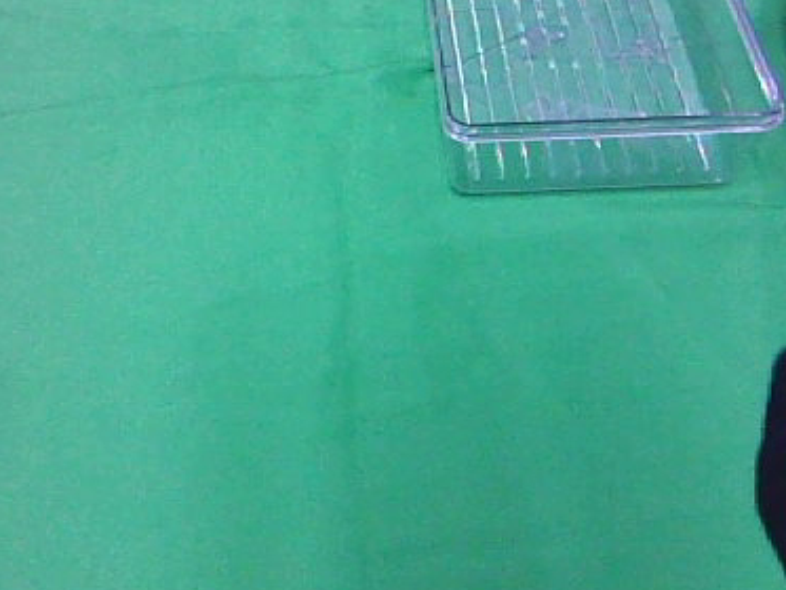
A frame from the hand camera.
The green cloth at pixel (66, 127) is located 38 cm from the end effector's fingertips.
